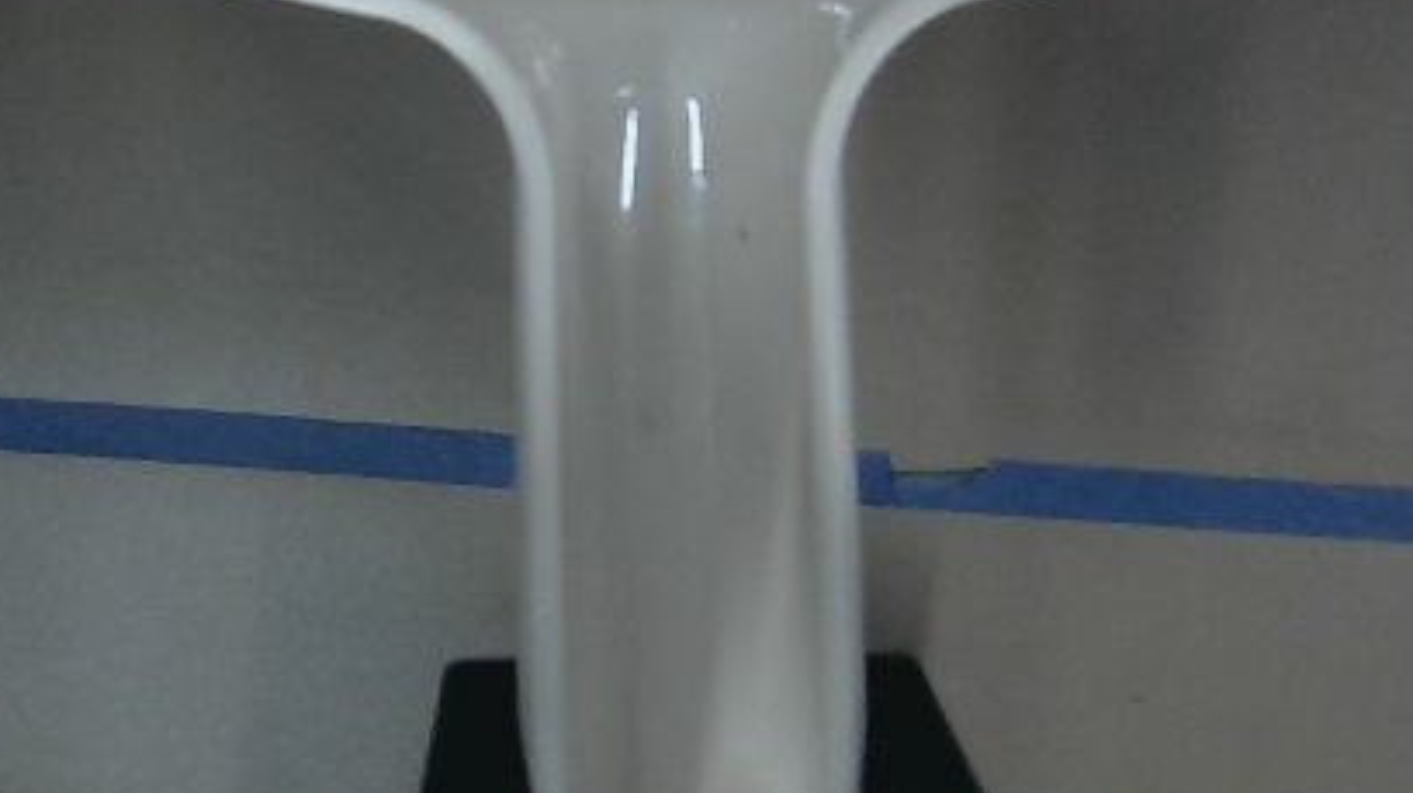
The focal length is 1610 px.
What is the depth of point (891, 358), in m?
0.263
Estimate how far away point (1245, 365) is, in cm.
26.0
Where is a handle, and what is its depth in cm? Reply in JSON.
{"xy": [690, 645], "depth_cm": 14.5}
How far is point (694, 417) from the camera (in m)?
0.151
